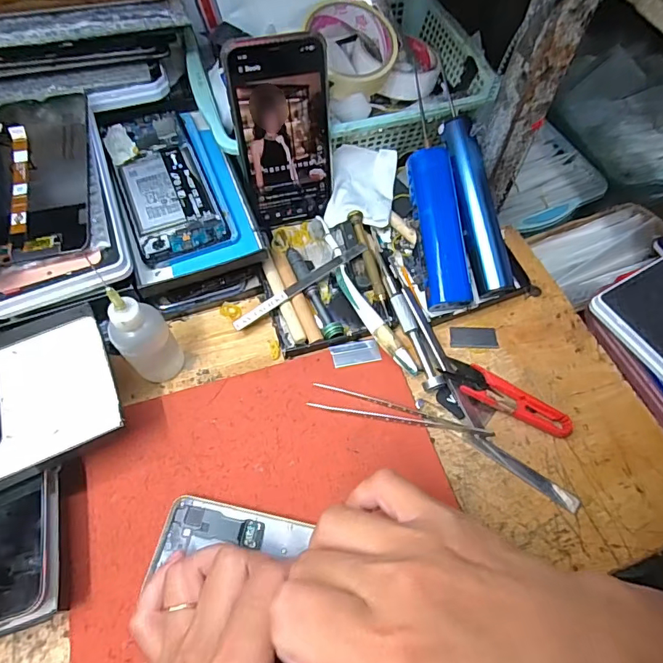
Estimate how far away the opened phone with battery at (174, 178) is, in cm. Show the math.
Edge pixels: (142, 114), (189, 252)
Actual span parallel to the image plane ≈ 12.5 cm
Span in pixels = √((189 − 142)² + (252 − 114)²) = 146 px
Focal length ≈ 470 px
Distance from the camera = focal length × actual span / span in pixels = 470 × 12.5 / 146 = 40.2 cm
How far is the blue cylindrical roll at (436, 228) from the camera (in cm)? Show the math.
Edge pixels: (425, 148), (450, 310)
Actual span parallel to the image plane ≈ 13.7 cm
Span in pixels = √((450 − 425)² + (310 − 148)²) = 164 px
Distance from the camera = focal length × actual span / span in pixels = 470 × 13.7 / 164 = 39.3 cm
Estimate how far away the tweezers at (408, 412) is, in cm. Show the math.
Edge pixels: (307, 404), (494, 434)
Actual span parallel to the image plane ≈ 14.0 cm
Span in pixels = √((494 − 307)² + (434 − 404)²) = 189 px
Distance from the camera = focal length × actual span / span in pixels = 470 × 14.0 / 189 = 34.8 cm
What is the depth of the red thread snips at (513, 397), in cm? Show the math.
Edge pixels: (448, 368), (572, 433)
Actual span parallel to the image plane ≈ 10.6 cm
Span in pixels = √((572 − 448)² + (433 − 368)²) = 140 px
Distance from the camera = focal length × actual span / span in pixels = 470 × 10.6 / 140 = 35.6 cm
